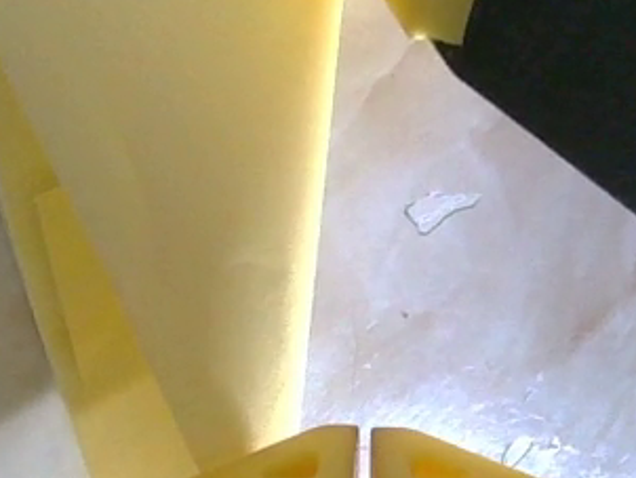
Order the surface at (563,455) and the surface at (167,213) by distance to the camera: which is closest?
the surface at (167,213)
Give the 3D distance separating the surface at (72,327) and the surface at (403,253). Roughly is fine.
about 5 centimeters
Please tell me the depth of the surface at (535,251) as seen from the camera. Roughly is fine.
about 16 centimeters
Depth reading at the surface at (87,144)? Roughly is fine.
about 9 centimeters
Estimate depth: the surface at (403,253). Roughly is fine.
about 13 centimeters
